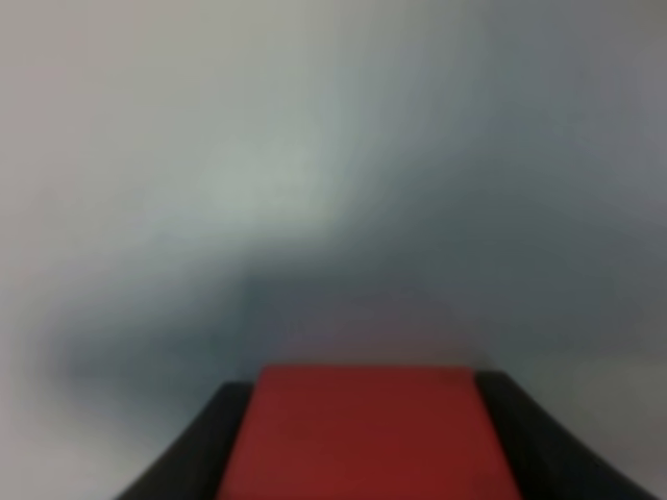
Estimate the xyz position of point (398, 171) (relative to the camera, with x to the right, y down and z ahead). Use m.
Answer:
(0.011, -0.014, 0.111)

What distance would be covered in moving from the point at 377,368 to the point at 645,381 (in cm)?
4.8

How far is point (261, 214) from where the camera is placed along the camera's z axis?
114 millimetres

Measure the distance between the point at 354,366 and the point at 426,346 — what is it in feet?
0.046

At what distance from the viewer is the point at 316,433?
97 millimetres

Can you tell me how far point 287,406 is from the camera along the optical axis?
0.105 meters

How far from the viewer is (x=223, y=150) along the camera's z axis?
0.112 metres

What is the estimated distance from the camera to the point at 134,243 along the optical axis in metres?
0.118

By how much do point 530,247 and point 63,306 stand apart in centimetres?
8.7

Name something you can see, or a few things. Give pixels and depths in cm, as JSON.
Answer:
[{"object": "red cube", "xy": [365, 431], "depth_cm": 9.8}]

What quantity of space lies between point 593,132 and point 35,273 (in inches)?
4.06

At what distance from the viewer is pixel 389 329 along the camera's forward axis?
4.62 inches

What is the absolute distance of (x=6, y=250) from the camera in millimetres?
120

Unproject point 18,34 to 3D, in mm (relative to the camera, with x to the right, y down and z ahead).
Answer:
(-55, -37, 111)

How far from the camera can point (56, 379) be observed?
126 millimetres
